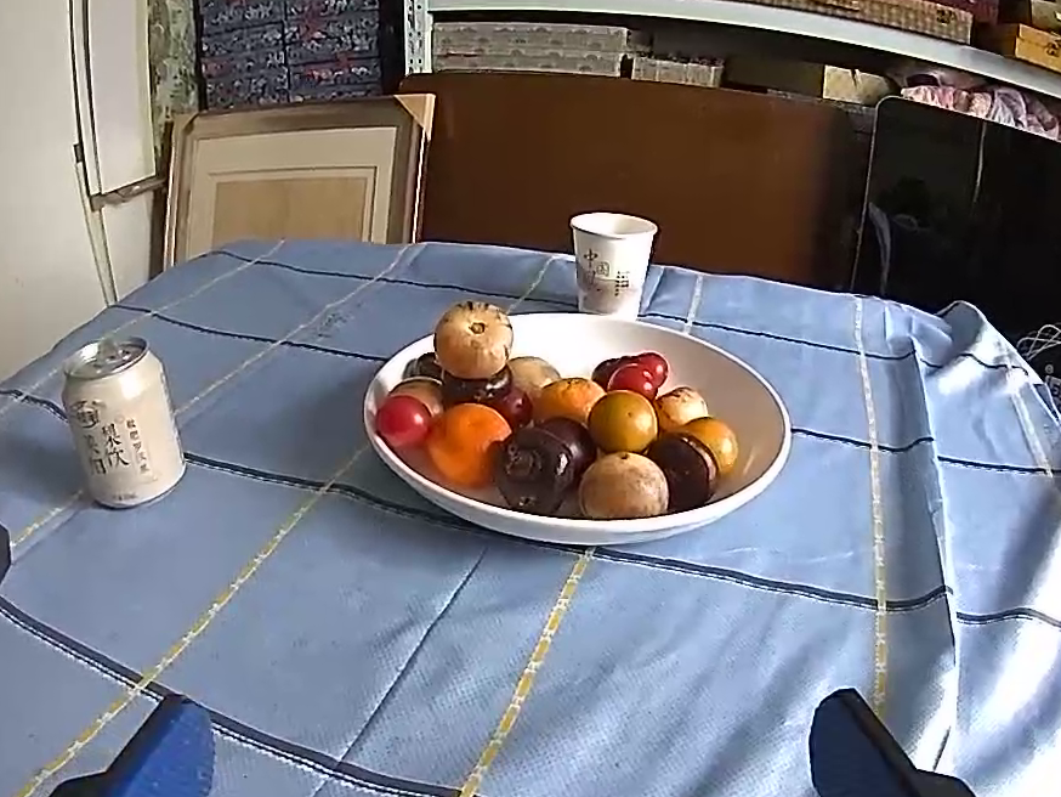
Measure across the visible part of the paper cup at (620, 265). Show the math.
Actual span ~ 6.2 cm
Edges: (575, 260), (648, 269)
Apparent span = sqrt((648 - 575)**2 + (269 - 260)**2) = 74 px
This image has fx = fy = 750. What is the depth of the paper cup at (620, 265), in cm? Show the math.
Distance = focal length * actual span / apparent span = 750 * 6.2 / 74 = 62.8 cm
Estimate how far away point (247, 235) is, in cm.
152.9
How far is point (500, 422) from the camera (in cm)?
41.1
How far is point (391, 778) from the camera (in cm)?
27.5
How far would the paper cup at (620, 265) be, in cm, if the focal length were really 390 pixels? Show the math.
Distance = focal length * actual span / apparent span = 390 * 6.2 / 74 = 32.7 cm
